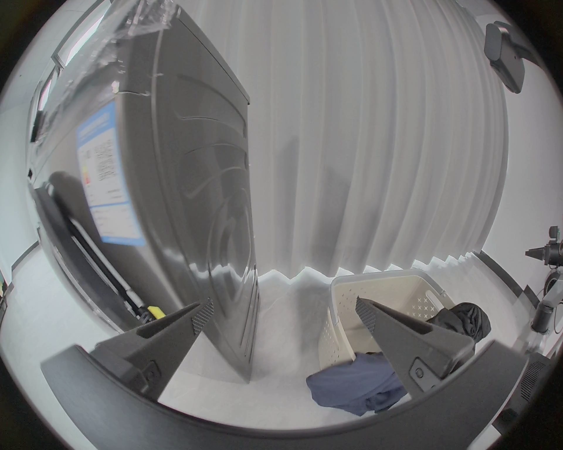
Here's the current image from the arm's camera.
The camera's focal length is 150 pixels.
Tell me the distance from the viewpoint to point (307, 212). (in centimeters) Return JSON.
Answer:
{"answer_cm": 71.6}
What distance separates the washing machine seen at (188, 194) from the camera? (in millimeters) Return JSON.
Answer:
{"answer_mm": 145}
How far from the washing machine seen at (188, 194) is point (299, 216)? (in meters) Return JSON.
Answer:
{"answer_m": 0.565}
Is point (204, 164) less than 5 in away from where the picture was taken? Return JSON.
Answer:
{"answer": false}
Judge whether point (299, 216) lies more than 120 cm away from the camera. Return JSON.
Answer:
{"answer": false}
